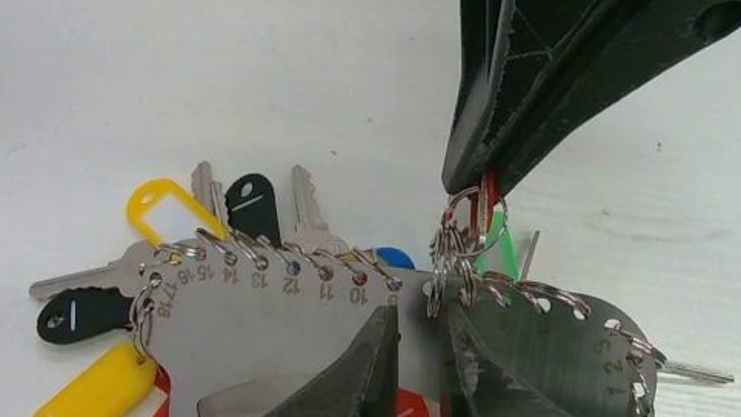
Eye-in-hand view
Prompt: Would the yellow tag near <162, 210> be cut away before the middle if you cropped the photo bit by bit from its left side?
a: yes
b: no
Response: a

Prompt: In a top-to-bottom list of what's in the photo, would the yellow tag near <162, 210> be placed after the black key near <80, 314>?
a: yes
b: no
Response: b

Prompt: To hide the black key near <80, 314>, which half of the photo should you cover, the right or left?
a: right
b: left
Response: b

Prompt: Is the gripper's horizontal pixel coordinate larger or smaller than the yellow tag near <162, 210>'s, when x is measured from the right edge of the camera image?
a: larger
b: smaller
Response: b

